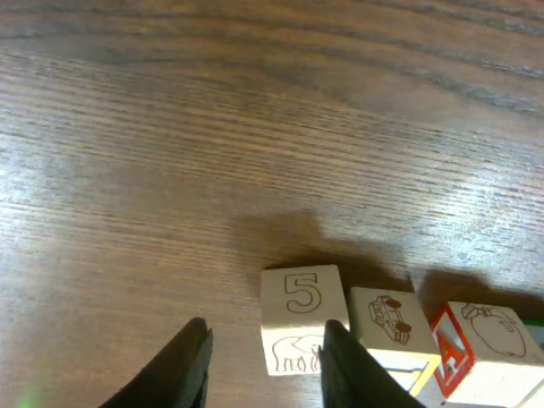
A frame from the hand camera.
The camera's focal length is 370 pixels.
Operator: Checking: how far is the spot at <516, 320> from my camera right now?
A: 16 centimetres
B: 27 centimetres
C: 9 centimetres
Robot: A
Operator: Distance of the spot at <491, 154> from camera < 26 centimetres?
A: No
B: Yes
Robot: B
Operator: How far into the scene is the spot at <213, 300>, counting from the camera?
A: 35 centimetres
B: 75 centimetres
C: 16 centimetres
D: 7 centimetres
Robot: C
